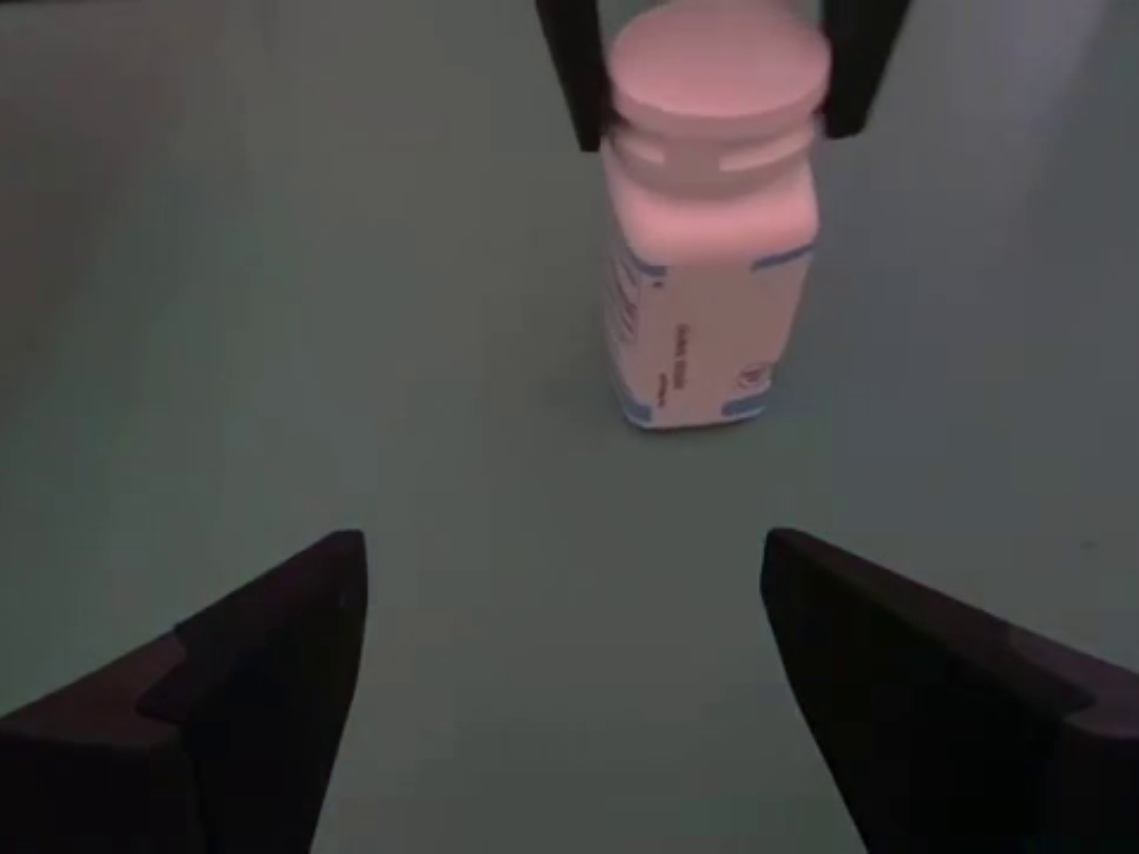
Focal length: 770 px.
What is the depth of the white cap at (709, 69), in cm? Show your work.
Actual size ≈ 3.7 cm
Edge pixels: (611, 69), (826, 69)
Size in pixels = 826 − 611 = 215 px
Depth = focal length × actual size ÷ size in pixels = 770 × 3.7 ÷ 215 = 13.3 cm
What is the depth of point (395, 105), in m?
0.300
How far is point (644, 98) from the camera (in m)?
0.133
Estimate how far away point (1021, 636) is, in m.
0.072
